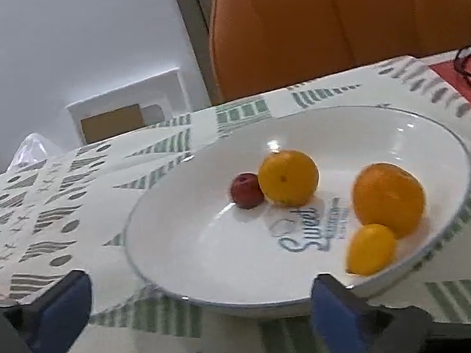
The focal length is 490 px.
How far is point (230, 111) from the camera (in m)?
0.545
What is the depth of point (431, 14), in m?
0.716
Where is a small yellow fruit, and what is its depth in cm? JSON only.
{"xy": [373, 247], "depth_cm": 22.5}
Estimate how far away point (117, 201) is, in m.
0.404
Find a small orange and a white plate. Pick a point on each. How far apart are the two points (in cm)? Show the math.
Small orange: at (287, 177), depth ≈ 30.0 cm
White plate: at (204, 250), depth ≈ 30.2 cm
Gap in the image plane ≈ 6.9 cm
Depth gap = 30.2 − 30.0 = 0.2 cm
Total distance = √(gap in the image plane² + depth gap²) = √(6.9² + 0.2²) = 6.9 cm
